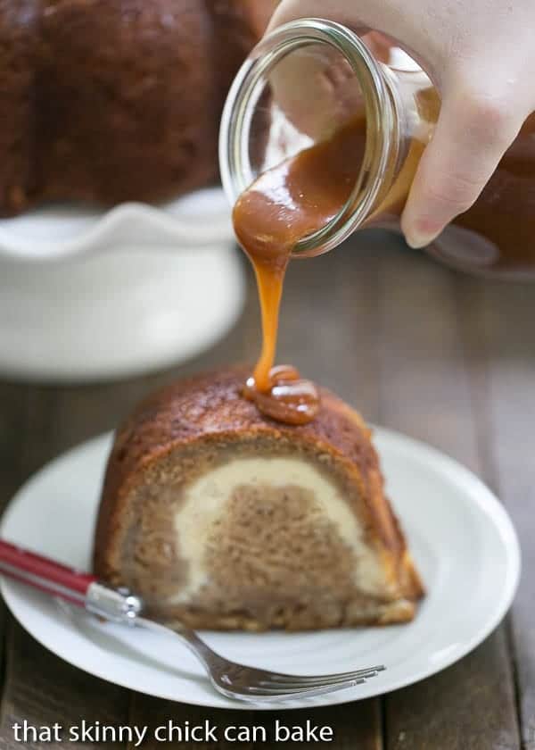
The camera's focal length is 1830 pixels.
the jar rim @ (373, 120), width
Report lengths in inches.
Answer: Around 2.5 inches.
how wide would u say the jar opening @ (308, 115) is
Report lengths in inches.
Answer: Around 2.7 inches.
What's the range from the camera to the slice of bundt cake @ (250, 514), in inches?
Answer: Around 22.4 inches.
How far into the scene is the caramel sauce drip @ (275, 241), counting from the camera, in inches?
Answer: Around 20.4 inches.
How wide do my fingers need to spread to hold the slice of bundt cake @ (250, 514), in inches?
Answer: Around 4.0 inches.
